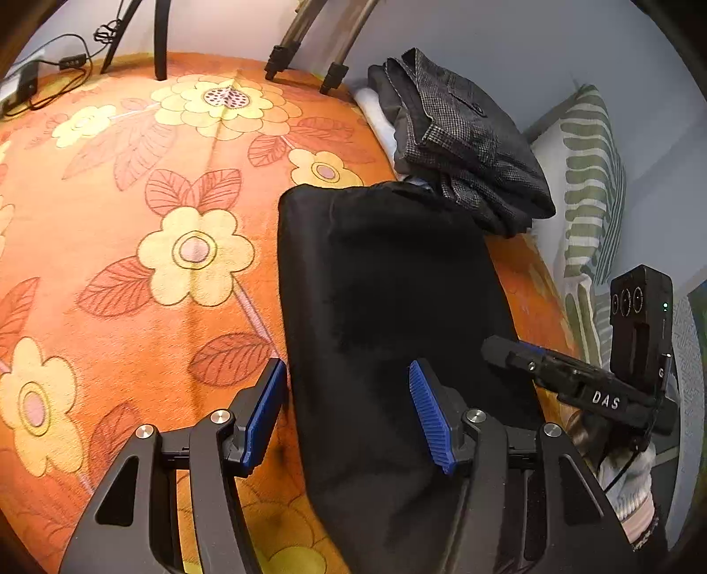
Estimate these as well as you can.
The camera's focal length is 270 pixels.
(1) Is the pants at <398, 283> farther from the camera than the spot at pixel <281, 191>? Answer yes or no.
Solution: no
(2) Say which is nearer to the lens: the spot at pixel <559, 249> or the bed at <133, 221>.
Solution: bed at <133, 221>
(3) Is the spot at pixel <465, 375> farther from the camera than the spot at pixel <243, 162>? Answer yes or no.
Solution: no
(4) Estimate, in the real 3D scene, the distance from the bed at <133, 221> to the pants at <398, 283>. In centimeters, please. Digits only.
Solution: 15.5
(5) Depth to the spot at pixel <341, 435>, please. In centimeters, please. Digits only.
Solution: 10.1
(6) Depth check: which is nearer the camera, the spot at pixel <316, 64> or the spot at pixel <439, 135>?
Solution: spot at pixel <439, 135>
